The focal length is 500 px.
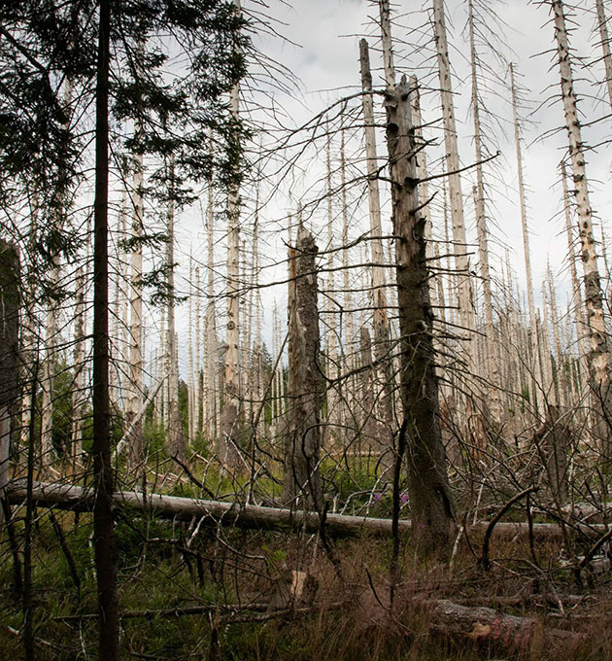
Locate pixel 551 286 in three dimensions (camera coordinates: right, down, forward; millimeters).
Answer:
(19808, -3569, 40406)

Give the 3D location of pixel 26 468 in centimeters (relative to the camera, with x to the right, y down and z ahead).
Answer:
(-137, 68, 246)

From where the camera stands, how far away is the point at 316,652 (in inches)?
113

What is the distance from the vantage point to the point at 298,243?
5410 millimetres

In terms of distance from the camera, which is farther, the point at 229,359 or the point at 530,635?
the point at 229,359

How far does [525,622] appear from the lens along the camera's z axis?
303 centimetres

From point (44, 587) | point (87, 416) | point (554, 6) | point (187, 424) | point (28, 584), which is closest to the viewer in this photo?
point (87, 416)

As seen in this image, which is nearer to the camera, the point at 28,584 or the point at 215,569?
the point at 28,584

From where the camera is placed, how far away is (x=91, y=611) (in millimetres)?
3422

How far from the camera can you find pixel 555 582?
389 centimetres

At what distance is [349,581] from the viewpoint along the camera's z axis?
3617mm

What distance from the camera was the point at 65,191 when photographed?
9.34ft

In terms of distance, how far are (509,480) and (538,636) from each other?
6.18ft

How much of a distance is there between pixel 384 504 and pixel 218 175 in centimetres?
437

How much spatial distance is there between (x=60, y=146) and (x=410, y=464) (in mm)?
3339

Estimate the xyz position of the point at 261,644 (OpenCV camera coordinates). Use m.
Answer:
(-0.26, 1.88, 2.99)

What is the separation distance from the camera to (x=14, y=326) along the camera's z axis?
277 cm

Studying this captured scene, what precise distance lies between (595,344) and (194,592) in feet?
33.4

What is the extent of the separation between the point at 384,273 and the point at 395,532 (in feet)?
36.0

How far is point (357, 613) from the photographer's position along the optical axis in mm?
3078

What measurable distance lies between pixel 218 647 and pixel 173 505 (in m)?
2.21

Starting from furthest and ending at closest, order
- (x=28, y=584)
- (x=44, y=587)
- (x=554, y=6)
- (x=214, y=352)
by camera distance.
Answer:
1. (x=214, y=352)
2. (x=554, y=6)
3. (x=44, y=587)
4. (x=28, y=584)
